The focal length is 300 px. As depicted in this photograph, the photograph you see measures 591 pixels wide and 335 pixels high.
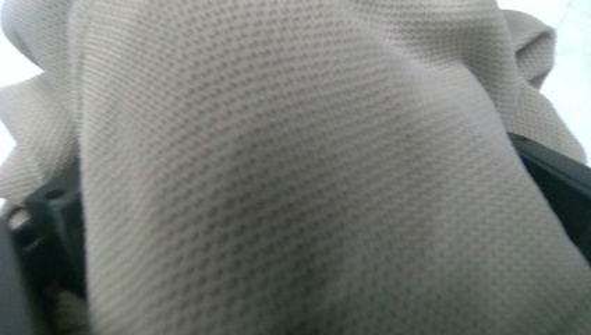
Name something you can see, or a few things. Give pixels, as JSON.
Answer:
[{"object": "knit cloth", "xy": [293, 168]}]

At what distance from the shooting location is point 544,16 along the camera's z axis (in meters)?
0.13

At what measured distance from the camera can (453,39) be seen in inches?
2.04

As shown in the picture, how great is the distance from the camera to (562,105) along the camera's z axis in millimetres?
118

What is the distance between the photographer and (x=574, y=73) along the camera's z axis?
12.2 cm

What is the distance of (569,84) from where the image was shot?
120 millimetres
